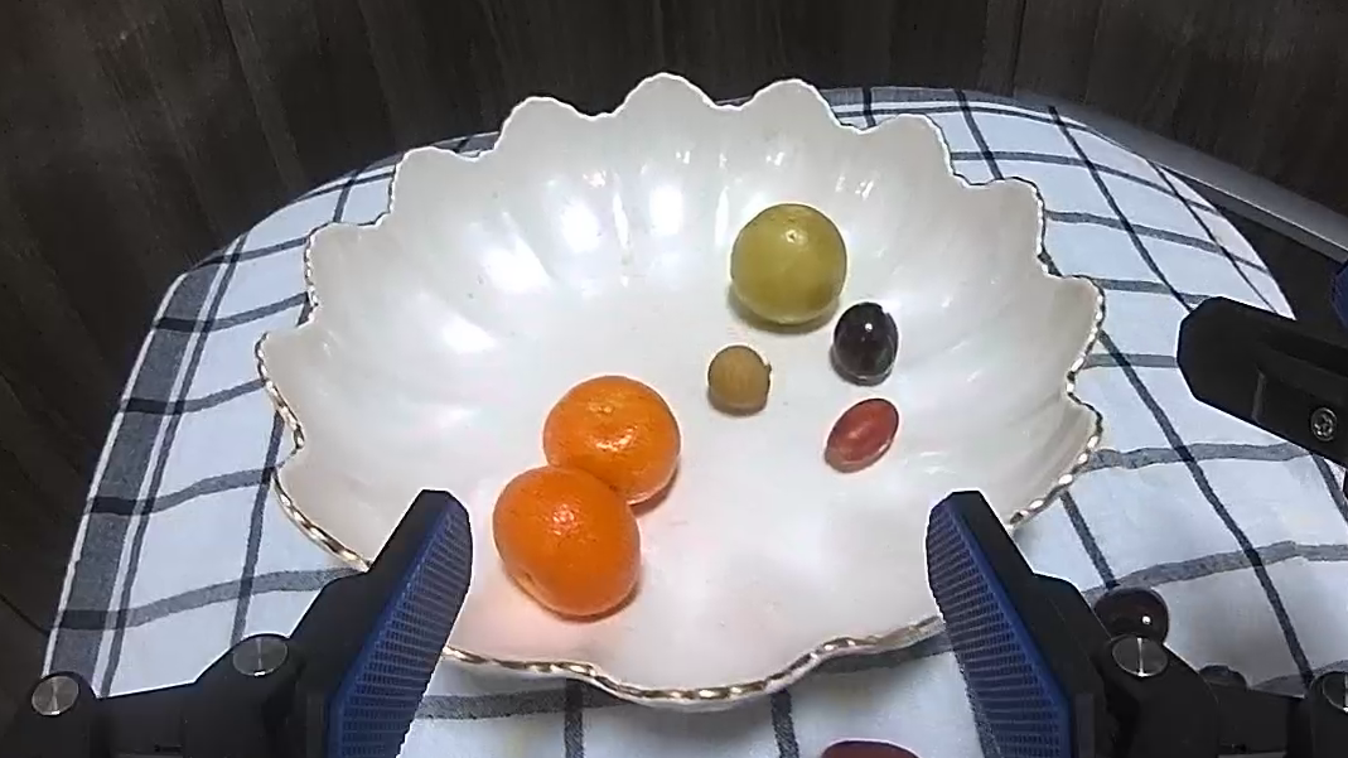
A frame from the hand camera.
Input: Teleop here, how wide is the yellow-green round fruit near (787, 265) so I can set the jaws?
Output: Roughly 1.8 in.
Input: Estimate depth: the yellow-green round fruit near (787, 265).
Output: Roughly 11.6 in.
